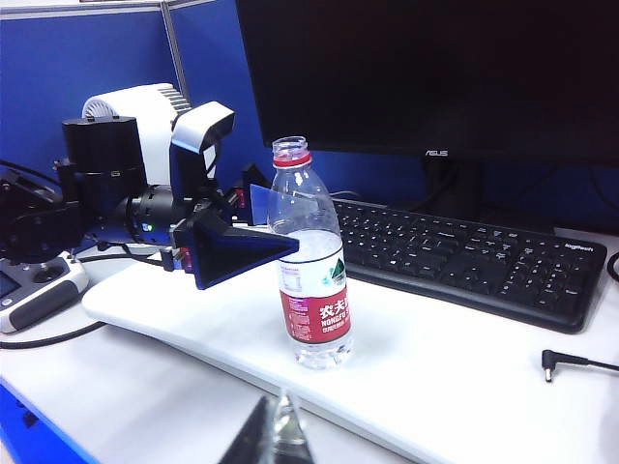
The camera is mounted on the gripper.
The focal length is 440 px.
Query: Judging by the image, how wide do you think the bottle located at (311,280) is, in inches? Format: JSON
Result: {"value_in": 2.0}
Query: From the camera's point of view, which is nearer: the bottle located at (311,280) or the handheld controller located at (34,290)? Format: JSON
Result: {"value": "bottle"}
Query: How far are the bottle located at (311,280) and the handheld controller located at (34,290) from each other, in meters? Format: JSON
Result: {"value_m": 0.517}
